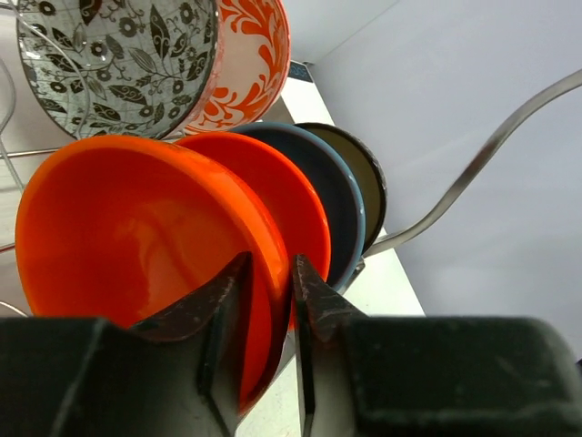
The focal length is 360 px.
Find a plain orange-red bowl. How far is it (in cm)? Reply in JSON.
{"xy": [284, 188], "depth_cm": 17.5}
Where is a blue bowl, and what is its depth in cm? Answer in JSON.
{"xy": [320, 163], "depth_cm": 20.2}
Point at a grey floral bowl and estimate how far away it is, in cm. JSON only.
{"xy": [144, 55], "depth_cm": 22.3}
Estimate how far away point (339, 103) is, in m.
0.65
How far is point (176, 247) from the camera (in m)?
0.17
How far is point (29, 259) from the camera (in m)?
0.14
